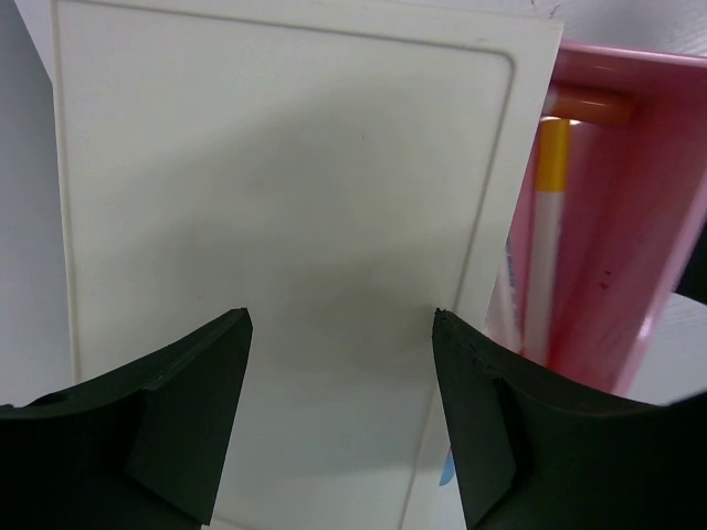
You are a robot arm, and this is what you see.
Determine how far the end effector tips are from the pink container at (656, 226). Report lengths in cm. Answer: ~12.8 centimetres
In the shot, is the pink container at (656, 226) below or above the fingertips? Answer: above
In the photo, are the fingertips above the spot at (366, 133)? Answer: no
